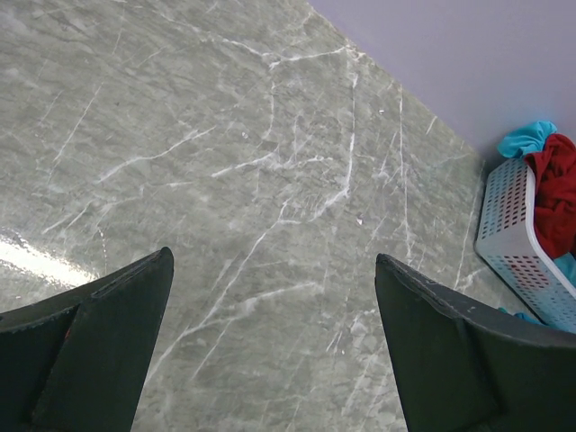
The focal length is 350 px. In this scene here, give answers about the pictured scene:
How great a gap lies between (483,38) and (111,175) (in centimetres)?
52.5

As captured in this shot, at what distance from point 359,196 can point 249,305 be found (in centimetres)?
21.1

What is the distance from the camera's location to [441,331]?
85 millimetres

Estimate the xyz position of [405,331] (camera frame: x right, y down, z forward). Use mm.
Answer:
(38, 36, 111)

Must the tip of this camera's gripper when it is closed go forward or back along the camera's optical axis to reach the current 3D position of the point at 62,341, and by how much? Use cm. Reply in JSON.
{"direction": "back", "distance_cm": 7.2}

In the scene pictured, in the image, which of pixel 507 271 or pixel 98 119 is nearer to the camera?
pixel 98 119

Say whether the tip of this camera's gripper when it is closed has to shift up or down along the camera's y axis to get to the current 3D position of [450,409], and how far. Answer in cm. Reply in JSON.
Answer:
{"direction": "down", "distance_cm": 2.7}

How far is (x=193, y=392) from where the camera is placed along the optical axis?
0.284m

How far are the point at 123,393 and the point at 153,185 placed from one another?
0.768 ft

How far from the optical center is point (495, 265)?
56.0cm

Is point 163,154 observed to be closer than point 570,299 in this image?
Yes

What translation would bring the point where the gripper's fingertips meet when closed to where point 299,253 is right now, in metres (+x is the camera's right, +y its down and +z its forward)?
(0.019, 0.020, 0.231)

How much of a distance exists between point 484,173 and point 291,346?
21.19 inches

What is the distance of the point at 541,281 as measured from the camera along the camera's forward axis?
0.517 meters

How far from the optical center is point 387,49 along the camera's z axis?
0.550 meters

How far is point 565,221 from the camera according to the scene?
1.842ft

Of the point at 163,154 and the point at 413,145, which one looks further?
the point at 413,145

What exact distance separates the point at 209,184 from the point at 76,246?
0.416 feet

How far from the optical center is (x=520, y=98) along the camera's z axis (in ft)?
1.843

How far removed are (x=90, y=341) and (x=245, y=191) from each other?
0.283m

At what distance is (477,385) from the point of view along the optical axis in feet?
0.228

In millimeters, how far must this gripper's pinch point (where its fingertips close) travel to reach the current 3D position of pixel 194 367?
190

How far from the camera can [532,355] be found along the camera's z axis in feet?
0.176

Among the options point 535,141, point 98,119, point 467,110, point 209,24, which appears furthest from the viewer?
point 467,110

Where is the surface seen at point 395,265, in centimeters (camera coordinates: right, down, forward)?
(3.9, 1.7, 12.7)

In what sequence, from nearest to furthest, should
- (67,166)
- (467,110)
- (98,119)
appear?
(67,166)
(98,119)
(467,110)

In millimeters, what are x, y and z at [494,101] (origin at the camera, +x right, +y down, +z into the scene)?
(345, -194, 578)
